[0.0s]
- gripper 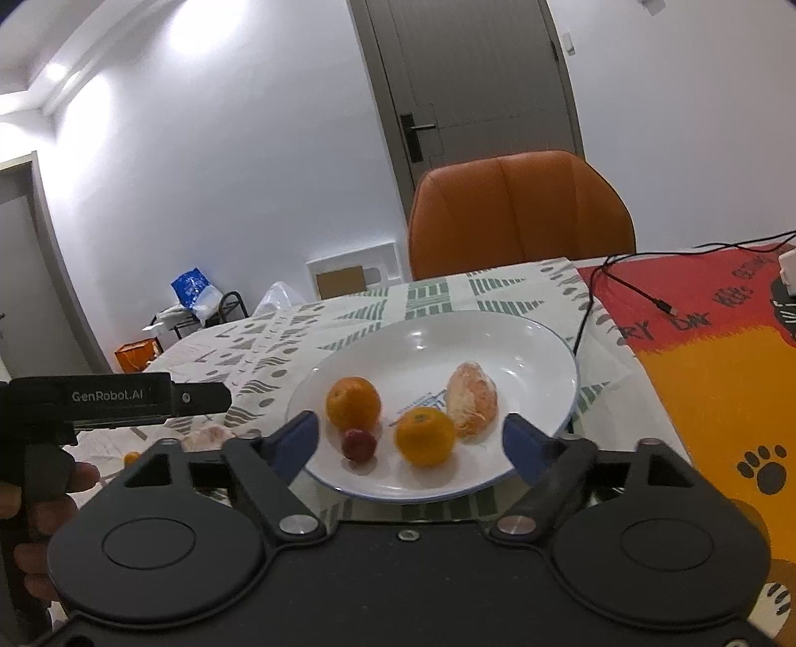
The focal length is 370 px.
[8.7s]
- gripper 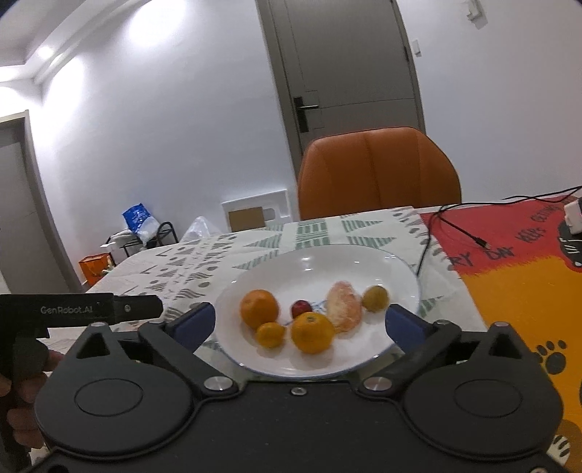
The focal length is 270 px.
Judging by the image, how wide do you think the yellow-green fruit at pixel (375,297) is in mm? The yellow-green fruit at pixel (375,297): about 27 mm.
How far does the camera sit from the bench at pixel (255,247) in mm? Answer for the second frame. 480 mm.
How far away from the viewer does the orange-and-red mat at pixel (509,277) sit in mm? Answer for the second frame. I'd estimate 260 mm.
